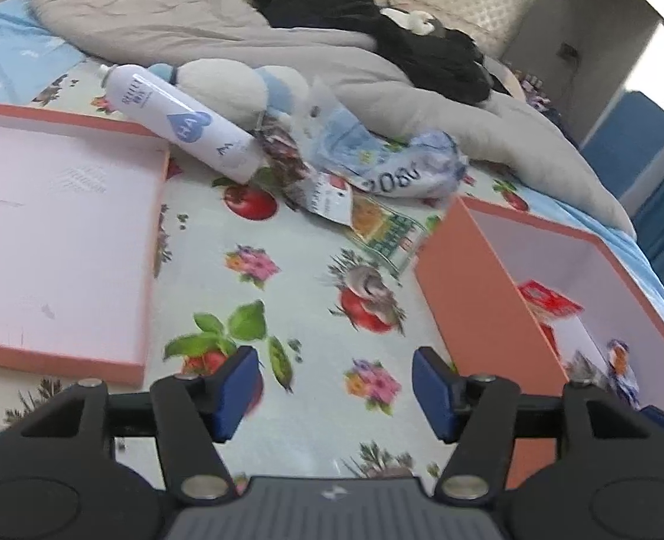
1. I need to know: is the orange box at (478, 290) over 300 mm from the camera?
yep
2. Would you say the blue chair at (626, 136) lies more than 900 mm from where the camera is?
yep
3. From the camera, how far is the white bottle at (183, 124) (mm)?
~470 mm
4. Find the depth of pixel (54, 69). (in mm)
~576 mm
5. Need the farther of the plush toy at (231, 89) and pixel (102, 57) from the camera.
pixel (102, 57)
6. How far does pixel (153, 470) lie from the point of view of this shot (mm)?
~269 mm
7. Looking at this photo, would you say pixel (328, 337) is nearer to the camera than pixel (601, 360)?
yep
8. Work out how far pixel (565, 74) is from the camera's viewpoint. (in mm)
~1958 mm
